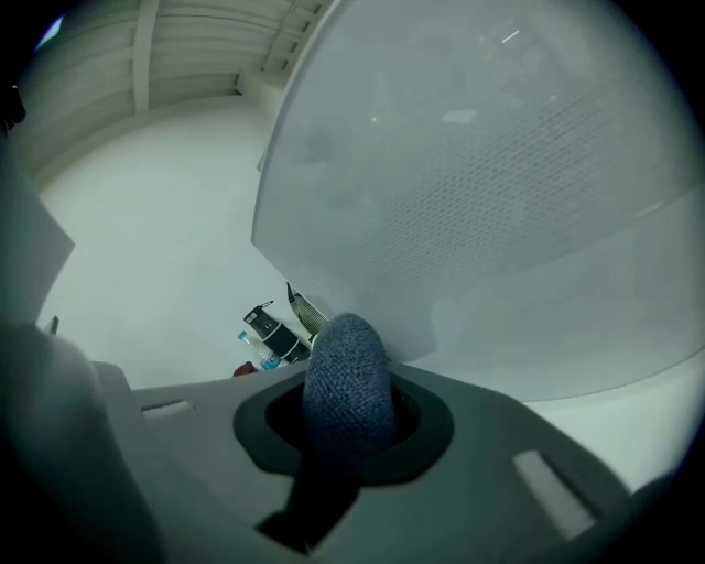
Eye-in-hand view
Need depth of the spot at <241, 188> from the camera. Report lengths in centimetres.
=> 67 centimetres
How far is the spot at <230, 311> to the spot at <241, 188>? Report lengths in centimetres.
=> 59 centimetres
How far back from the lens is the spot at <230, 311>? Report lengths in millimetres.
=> 519 millimetres
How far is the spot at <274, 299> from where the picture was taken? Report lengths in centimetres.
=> 62 centimetres
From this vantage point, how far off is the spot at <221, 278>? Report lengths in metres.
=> 0.53 metres
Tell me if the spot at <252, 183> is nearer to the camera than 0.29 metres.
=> nope
